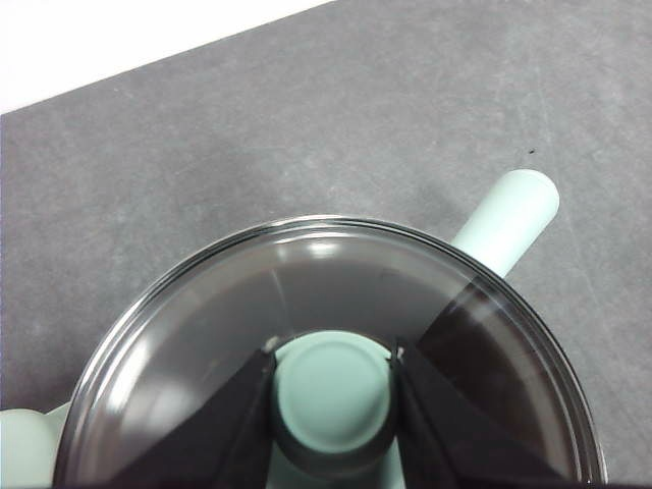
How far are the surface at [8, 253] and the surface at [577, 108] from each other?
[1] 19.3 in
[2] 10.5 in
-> 1
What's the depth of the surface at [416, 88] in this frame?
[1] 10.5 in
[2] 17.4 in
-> 2
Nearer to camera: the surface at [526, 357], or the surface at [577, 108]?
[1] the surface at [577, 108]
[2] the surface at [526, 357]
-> 2
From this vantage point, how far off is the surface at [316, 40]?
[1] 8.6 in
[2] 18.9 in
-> 2
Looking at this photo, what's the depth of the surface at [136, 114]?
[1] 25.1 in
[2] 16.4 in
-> 2
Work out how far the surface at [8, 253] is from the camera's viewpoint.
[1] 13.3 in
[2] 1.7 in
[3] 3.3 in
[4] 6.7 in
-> 1
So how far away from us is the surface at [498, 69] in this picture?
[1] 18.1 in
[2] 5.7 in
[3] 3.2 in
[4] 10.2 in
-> 1
